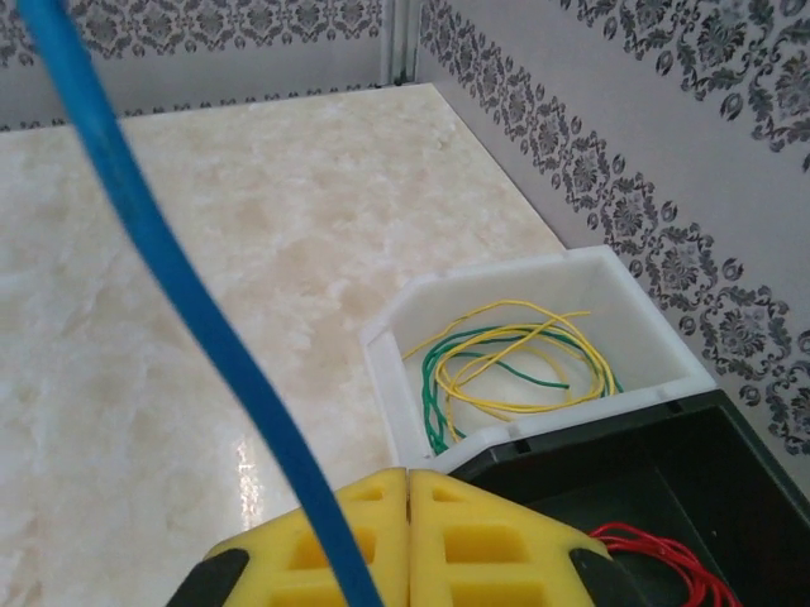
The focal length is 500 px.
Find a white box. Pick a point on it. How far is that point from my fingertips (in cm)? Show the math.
Where the fingertips would meet: at (408, 496), depth ≈ 9.3 cm
White box: at (656, 369), depth ≈ 29.9 cm
Ahead = object depth - fingertip depth = 29.9 - 9.3 = 20.6 cm
Right of the fingertips ≈ 15.1 cm
Down from the fingertips ≈ 0.2 cm
Total distance = sqrt(ahead^2 + right^2 + down^2) = sqrt(20.6^2 + 15.1^2 + 0.2^2) = 25.5 cm
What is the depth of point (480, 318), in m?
0.356
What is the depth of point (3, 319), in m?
0.375
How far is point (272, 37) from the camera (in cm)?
63.8
